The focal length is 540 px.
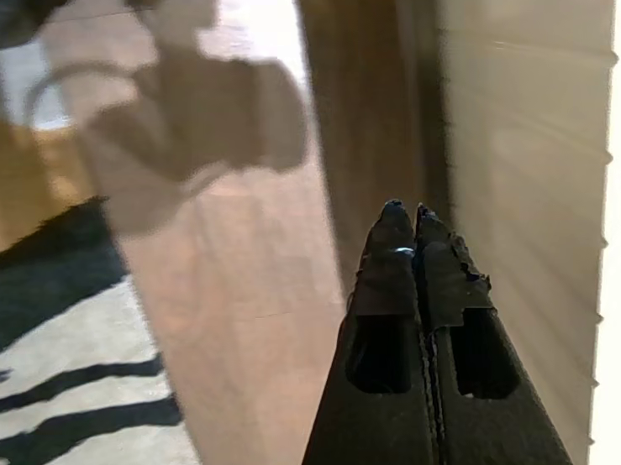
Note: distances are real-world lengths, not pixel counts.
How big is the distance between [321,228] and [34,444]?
1.395 feet

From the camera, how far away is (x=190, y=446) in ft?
2.173

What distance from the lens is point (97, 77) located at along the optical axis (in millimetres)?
510

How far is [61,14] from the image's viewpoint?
490 mm

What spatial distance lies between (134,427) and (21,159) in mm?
326

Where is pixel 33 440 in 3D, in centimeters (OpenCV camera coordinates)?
(-32.1, 24.3, 64.7)

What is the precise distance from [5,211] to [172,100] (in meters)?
0.198

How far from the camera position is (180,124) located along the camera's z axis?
0.527 m

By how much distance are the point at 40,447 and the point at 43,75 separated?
42.6cm

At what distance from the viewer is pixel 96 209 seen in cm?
55.3

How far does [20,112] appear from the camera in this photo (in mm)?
517

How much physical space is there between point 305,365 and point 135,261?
0.728 ft

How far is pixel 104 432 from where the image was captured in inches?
25.50

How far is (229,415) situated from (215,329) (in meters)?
0.119

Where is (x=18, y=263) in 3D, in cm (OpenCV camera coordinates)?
(-29.3, 3.2, 56.9)

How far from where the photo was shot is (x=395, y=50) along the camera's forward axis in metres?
0.506

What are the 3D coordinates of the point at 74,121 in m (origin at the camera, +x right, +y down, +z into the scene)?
(-0.216, -0.102, 0.522)

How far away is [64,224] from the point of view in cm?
55.7
